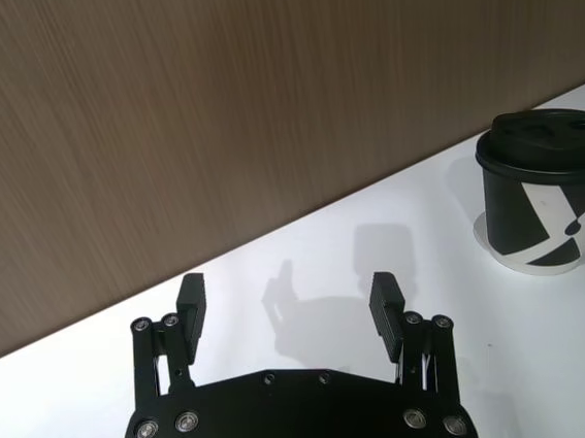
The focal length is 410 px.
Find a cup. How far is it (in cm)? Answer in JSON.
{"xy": [541, 157], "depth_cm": 24.8}
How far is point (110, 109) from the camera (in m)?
0.316
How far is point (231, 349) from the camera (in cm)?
27.2
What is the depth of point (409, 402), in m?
0.111
